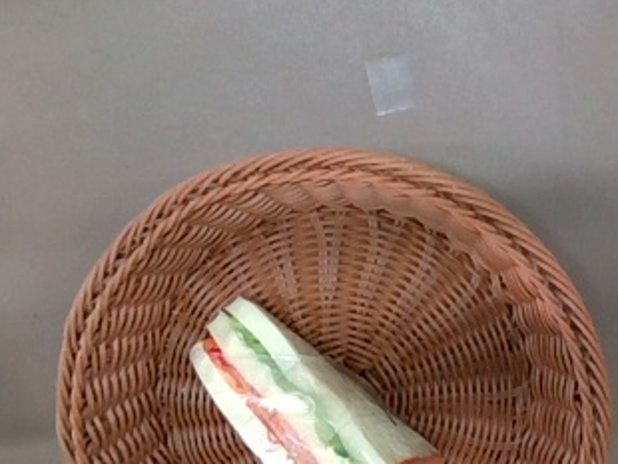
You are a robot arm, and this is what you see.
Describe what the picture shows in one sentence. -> A wrapped sandwich with green and red fillings lies in a round woven basket on a plain grey surface.
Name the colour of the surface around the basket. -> Grey
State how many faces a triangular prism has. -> Five
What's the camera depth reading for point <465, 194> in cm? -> From where the picture was taken, point <465, 194> is about 37.7 cm away.
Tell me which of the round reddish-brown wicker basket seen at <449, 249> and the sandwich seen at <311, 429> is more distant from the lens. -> Of the round reddish-brown wicker basket seen at <449, 249> and the sandwich seen at <311, 429>, the one with the larger depth is the round reddish-brown wicker basket.
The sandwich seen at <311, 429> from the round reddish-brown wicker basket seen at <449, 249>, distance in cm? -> As the crow flies, the sandwich seen at <311, 429> to the round reddish-brown wicker basket seen at <449, 249> is 12.8 cm.
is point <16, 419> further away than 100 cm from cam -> No
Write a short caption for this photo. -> Lunch in a wicker basket
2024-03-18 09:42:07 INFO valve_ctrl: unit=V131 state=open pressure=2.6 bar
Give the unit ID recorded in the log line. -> The unit ID in the log line is V131.
